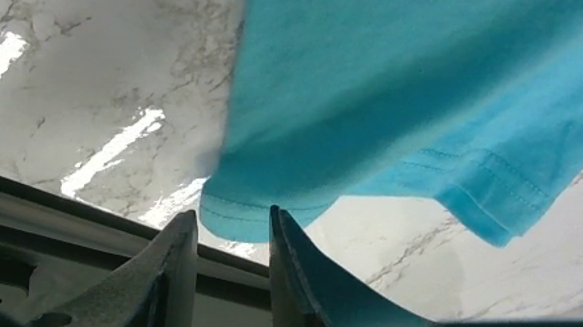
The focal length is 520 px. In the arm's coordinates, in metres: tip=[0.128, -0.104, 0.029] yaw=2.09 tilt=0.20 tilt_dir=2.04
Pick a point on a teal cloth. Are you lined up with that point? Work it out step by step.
Teal cloth: at (444, 40)
Going straight down, the gripper lands at: (214, 159)
Offset right in the image ≈ 0.064 m
Offset up in the image ≈ 0.039 m
Image right, in the arm's axes = (cos(yaw), sin(yaw)) = (cos(2.09), sin(2.09)) = (-0.496, 0.868)
Image up, in the arm's axes = (-sin(yaw), cos(yaw)) = (-0.868, -0.496)
Move = offset right × image right + offset up × image up = 0.064 × (-0.496, 0.868) + 0.039 × (-0.868, -0.496) = (-0.066, 0.036) m
Target = tip + move = (0.128, -0.104) + (-0.066, 0.036) = (0.062, -0.068) m
Distance to move = √((-0.066)² + 0.036²) = 0.075 m
Lined up (within 0.02 m)? 0.075 ≥ 0.02, so no
